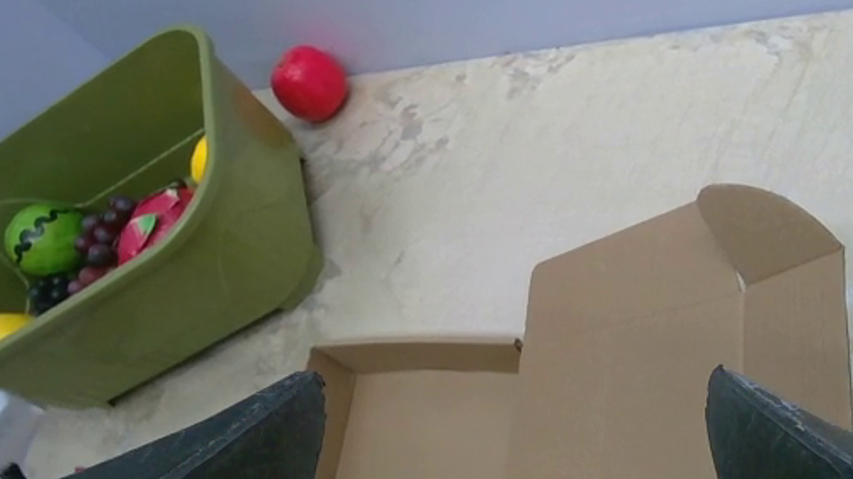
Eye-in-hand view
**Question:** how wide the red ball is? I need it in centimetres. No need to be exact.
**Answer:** Side to side, the width of the red ball is about 7 centimeters.

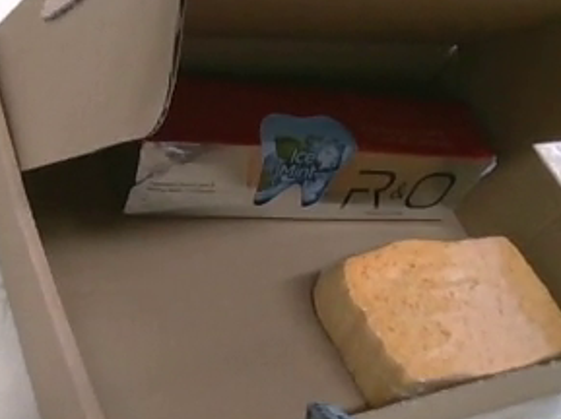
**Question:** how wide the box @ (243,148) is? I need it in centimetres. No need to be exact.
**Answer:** Side to side, the width of the box @ (243,148) is about 6 centimeters.

